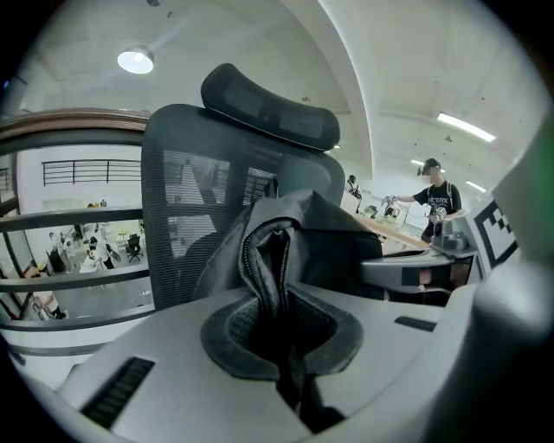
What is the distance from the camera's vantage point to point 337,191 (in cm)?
38.7

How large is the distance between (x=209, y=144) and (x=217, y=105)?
8.6 cm

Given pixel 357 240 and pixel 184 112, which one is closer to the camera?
pixel 357 240

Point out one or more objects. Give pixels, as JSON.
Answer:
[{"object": "zip", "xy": [245, 253]}, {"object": "person", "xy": [433, 195]}]

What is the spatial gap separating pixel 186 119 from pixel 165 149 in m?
0.073

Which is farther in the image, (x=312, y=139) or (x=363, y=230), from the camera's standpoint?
(x=312, y=139)

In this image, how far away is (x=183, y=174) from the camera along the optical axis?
0.202 m

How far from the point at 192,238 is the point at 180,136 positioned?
7.68 inches

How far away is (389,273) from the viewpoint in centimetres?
9.4

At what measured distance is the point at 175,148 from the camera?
0.188 m

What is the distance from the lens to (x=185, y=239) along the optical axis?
0.210m

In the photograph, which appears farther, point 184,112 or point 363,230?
point 184,112

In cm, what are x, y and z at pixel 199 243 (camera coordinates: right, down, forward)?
(-14.3, 4.7, 22.4)

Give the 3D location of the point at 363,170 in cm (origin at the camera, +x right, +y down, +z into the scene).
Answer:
(351.4, -195.2, 450.4)

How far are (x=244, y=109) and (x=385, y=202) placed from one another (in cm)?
575.7

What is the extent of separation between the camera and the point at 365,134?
1.823 m

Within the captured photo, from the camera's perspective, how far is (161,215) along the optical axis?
0.607ft

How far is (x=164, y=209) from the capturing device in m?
0.188
